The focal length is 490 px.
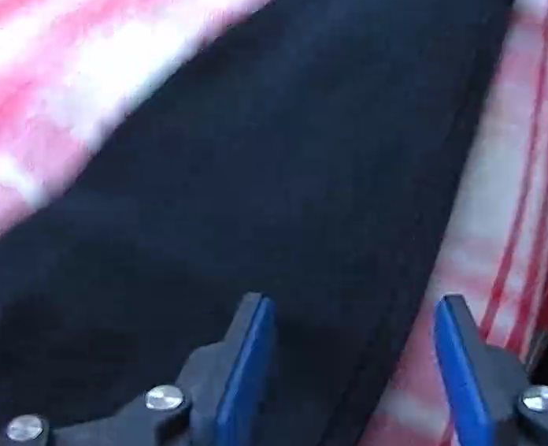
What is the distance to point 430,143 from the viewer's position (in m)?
0.155

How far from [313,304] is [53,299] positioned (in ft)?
0.273

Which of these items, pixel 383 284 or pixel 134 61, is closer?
pixel 383 284

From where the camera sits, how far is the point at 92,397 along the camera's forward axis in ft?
0.409

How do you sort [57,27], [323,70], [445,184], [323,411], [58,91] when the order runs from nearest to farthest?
1. [323,411]
2. [445,184]
3. [323,70]
4. [58,91]
5. [57,27]

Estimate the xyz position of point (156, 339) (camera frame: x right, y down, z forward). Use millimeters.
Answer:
(-34, 33, 133)

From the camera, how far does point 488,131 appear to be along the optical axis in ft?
0.513

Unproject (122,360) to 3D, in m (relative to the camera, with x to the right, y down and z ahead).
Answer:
(-0.044, 0.040, 0.131)

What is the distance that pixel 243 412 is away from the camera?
8.7cm

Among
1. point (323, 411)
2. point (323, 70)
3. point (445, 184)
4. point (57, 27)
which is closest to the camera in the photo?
point (323, 411)

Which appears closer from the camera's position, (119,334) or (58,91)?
(119,334)

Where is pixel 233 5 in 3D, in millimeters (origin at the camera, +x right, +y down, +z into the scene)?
(-26, -123, 257)

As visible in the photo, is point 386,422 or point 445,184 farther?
point 445,184

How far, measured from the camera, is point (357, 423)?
0.376ft

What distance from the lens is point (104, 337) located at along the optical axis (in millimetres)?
135

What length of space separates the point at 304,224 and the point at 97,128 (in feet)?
0.356

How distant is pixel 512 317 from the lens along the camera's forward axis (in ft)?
0.421

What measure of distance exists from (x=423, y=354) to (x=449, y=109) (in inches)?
3.49

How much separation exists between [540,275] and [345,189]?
70 millimetres

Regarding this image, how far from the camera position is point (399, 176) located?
15.0cm

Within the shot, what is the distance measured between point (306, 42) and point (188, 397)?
157 millimetres

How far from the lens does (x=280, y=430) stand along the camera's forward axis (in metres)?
0.114

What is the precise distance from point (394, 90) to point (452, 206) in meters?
0.052
